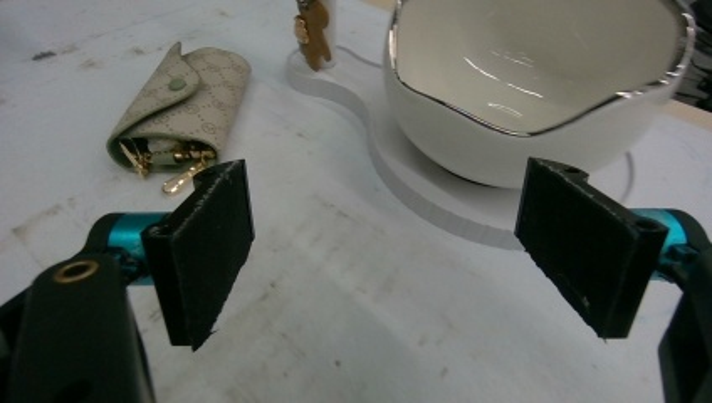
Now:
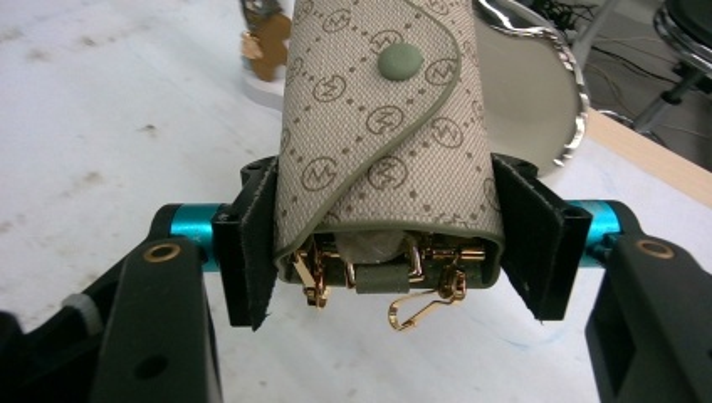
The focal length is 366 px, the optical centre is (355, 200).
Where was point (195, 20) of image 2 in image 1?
[237, 30]
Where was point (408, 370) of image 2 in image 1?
[506, 346]
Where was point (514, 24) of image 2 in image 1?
out of view
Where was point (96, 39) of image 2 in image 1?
[145, 49]
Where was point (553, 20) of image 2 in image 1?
hidden
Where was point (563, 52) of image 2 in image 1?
out of view
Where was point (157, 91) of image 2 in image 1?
hidden
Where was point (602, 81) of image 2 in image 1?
hidden
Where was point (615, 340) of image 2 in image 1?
on the gripper
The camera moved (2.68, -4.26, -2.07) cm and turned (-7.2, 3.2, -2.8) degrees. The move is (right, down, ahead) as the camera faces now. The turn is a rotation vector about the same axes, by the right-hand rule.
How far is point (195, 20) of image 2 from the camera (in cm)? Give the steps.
In image 1: (237, 30)
Lens distortion: small
Without the rotation = (237, 30) rotated by (7.2, -3.2, 2.8) degrees = (215, -41)
Disparity in y = -41 - 20 = -61 px
Pixels from centre = -41 - 200 = -241 px
Depth = (focal length × move down - pixels from centre × move ahead) / disparity = (366 × (-4.26) - (-241) × (-2.07)) / (-61) = (-1559.16 - 498.87) / (-61) = -2058.03 / (-61) = 33.7 cm
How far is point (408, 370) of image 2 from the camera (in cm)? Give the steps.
In image 1: (506, 346)
Lens distortion: small
Without the rotation = (506, 346) rotated by (7.2, -3.2, 2.8) degrees = (471, 299)
Disparity in y = 299 - 370 = -71 px
Pixels from centre = 299 - 200 = 99 px
Depth = (focal length × move down - pixels from centre × move ahead) / disparity = (366 × (-4.26) - 99 × (-2.07)) / (-71) = (-1559.16 - (-204.93)) / (-71) = -1354.23 / (-71) = 19.1 cm
